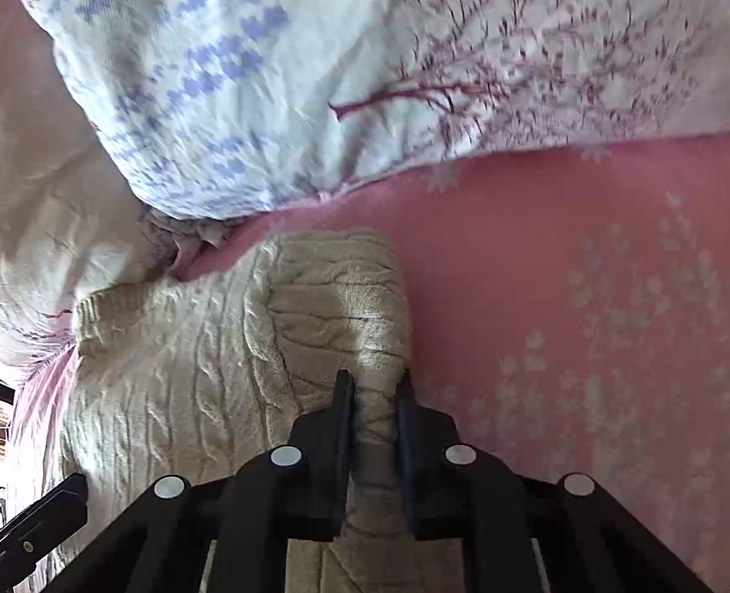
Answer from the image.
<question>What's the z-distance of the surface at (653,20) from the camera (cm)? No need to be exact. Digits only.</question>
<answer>7</answer>
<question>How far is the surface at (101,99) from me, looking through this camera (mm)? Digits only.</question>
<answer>128</answer>
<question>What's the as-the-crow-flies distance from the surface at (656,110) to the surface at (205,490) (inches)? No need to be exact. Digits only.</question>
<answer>7</answer>
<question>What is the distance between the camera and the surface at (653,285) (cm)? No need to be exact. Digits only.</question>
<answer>12</answer>
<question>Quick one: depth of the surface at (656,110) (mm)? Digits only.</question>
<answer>103</answer>
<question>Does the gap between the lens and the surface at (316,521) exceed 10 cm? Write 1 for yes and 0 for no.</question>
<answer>0</answer>
